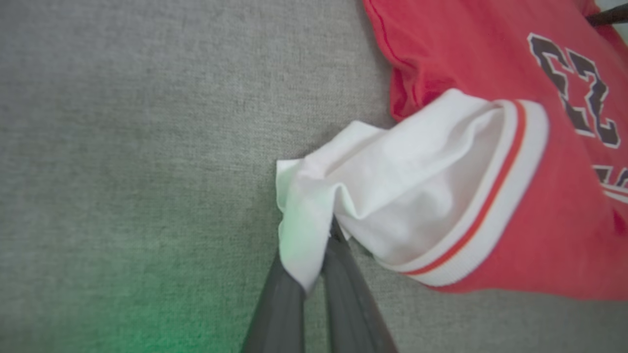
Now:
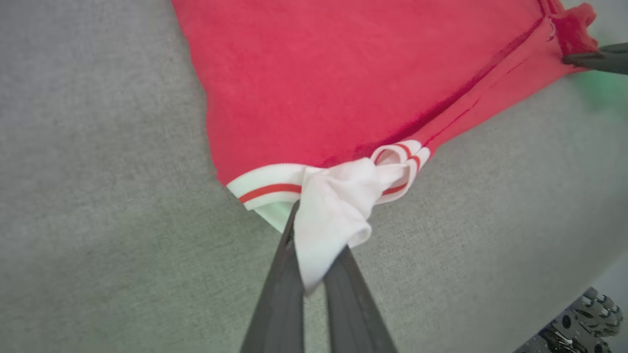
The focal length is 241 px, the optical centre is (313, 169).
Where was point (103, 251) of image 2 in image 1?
[170, 80]
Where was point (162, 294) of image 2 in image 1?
[220, 167]
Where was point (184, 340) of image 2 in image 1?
[223, 244]
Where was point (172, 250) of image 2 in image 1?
[256, 119]
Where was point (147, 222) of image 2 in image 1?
[240, 73]
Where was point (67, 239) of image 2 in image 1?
[130, 45]
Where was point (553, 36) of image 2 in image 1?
out of view
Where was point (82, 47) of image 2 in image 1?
out of view
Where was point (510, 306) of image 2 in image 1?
out of view
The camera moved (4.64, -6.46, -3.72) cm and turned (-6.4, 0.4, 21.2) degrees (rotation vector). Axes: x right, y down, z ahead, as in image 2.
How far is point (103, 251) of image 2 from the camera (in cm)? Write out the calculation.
Same point in image 1: (170, 80)
Lens distortion: too large to triangulate
Estimated depth ~ 12.2 cm
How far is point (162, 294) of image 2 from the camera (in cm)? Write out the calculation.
Same point in image 1: (220, 167)
Lens distortion: small
Corrected for the turn = (220, 167) rotated by (6.4, -0.4, -21.2) degrees = (219, 175)
Shift in y = 175 - 294 = -119 px
Pixels from centre = 175 - 169 = 6 px
Depth = (focal length * move down - pixels from centre * move ahead) / shift = (241 * (-6.46) - 6 * (-3.72)) / (-119) = (-1556.86 - (-22.32)) / (-119) = -1534.54 / (-119) = 12.9 cm
